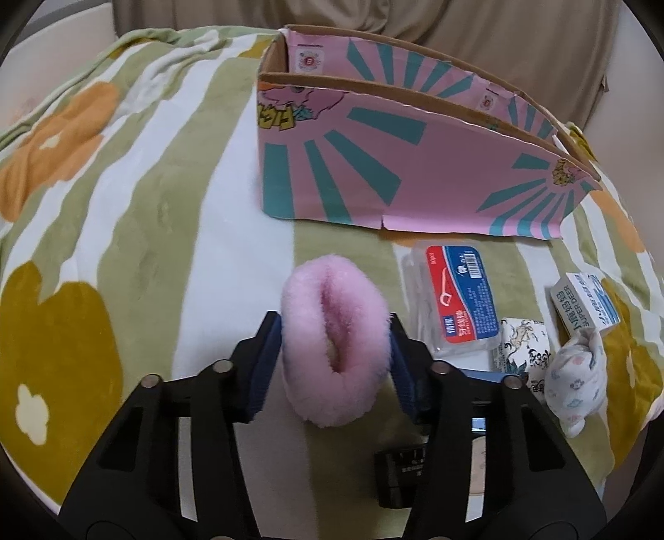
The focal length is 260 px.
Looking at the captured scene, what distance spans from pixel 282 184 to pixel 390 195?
0.07 meters

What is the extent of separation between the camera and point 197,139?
0.709 feet

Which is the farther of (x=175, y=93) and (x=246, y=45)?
(x=246, y=45)

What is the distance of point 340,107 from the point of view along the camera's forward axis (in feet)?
0.35

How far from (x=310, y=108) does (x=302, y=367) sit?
0.11 meters

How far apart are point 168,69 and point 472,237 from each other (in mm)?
548

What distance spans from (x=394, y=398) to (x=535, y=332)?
112mm

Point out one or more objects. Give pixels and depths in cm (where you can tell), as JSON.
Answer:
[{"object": "floral sock", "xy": [577, 378]}, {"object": "small patterned packet", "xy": [523, 345], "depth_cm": 12.6}, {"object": "pink box", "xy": [399, 166], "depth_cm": 13.9}, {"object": "floss pick case", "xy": [461, 303], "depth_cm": 13.8}]

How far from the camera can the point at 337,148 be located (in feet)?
0.42

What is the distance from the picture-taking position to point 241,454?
0.294ft

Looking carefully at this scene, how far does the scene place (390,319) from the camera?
11.0cm

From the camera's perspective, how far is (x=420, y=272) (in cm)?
15.7

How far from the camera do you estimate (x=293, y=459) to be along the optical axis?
9.4 cm

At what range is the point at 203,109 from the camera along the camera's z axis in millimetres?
255

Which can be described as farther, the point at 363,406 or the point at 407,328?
the point at 407,328

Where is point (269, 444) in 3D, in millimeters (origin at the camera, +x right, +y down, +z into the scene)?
(-31, 94, 97)

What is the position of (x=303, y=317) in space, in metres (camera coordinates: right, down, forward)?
(-0.012, 0.027, 0.104)

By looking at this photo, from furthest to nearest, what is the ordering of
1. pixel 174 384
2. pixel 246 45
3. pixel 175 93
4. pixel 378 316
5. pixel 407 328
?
pixel 246 45 → pixel 175 93 → pixel 407 328 → pixel 378 316 → pixel 174 384
